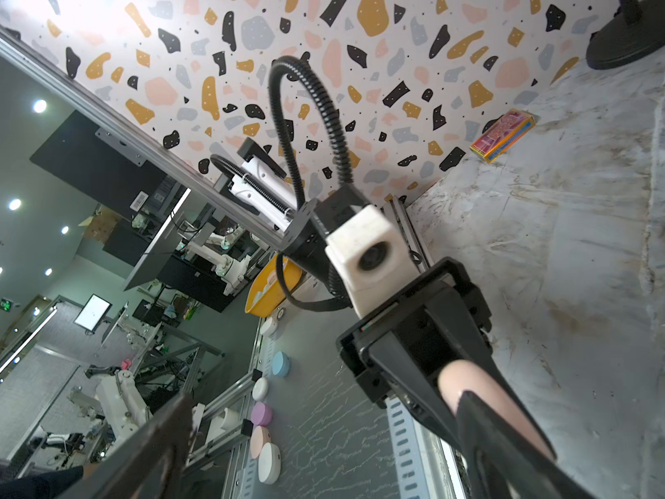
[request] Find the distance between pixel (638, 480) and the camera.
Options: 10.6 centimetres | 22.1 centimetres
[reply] 22.1 centimetres
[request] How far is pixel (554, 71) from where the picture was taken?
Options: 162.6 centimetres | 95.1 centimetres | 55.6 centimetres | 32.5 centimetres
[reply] 55.6 centimetres
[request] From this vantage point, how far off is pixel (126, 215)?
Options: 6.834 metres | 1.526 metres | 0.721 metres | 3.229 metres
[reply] 0.721 metres
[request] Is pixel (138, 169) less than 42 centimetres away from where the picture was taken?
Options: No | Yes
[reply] No
